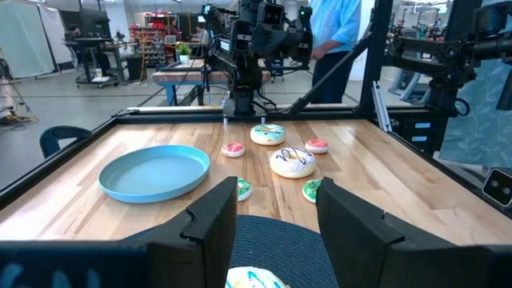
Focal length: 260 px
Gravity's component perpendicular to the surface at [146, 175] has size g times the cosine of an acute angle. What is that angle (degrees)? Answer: around 1 degree
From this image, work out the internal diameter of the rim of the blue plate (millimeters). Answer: around 176 millimetres
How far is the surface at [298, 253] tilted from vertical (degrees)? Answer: around 88 degrees
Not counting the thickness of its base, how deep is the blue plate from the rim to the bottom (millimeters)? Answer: around 20 millimetres
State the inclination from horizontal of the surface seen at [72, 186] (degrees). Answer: around 0 degrees
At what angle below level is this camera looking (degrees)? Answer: around 24 degrees
